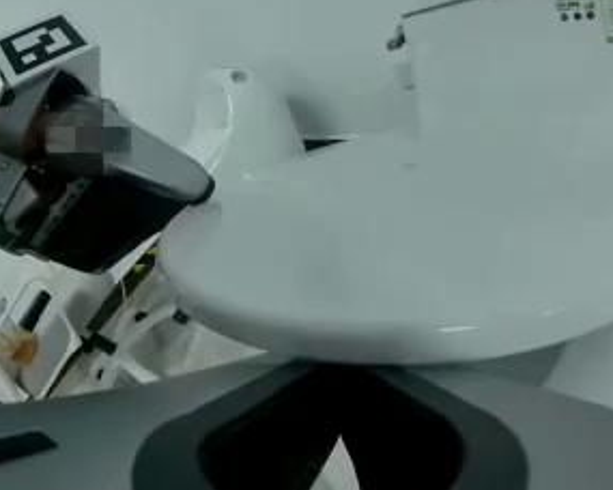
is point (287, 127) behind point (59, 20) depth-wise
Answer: Yes.
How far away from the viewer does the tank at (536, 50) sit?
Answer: Approximately 308 millimetres.
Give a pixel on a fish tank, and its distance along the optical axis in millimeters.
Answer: Not visible.
